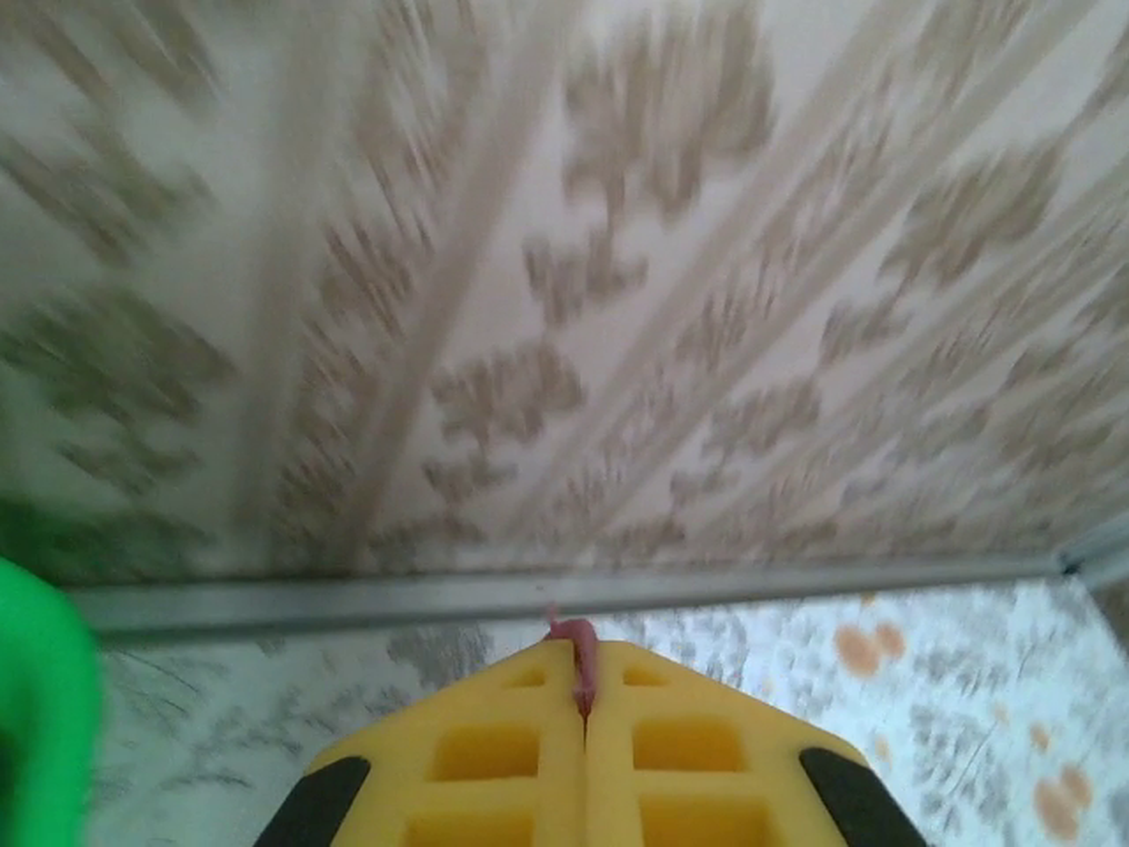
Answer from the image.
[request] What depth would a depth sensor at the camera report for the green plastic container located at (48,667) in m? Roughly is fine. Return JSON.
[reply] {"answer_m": 0.23}
